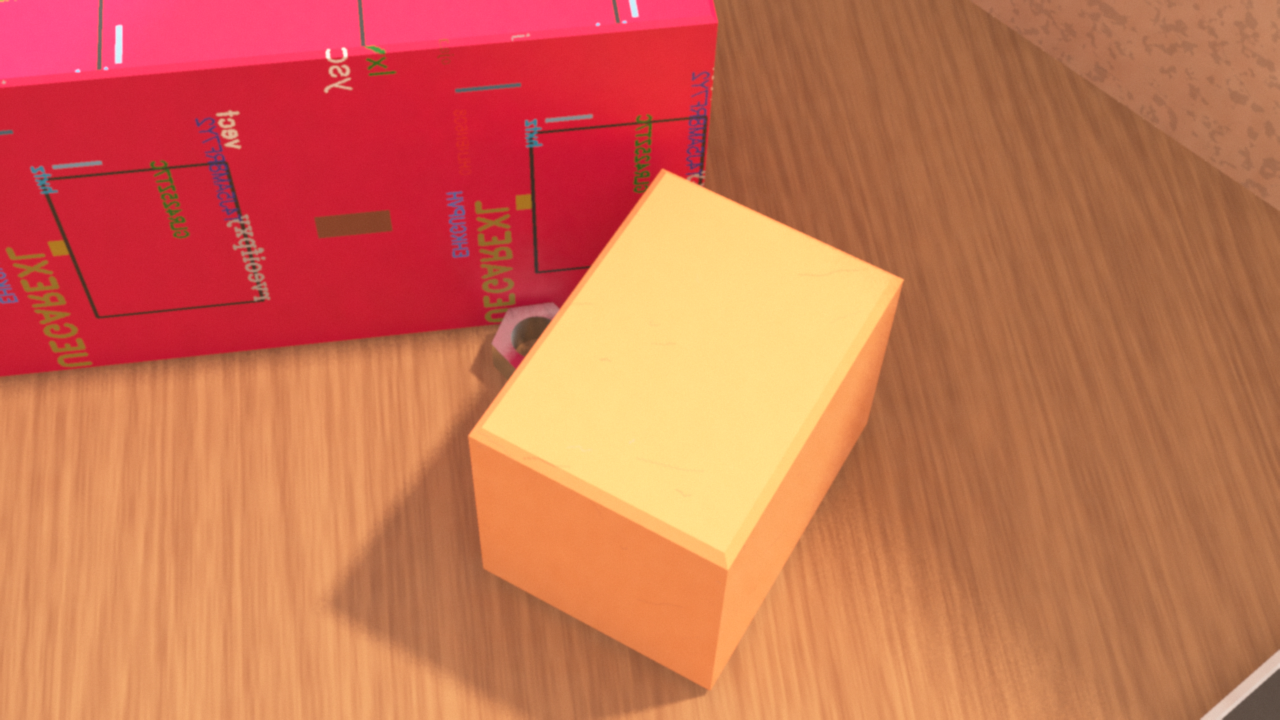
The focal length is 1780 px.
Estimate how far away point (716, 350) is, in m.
0.247
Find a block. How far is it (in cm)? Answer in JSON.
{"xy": [680, 424], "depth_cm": 24.0}
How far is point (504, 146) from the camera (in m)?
0.261
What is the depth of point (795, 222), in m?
0.313
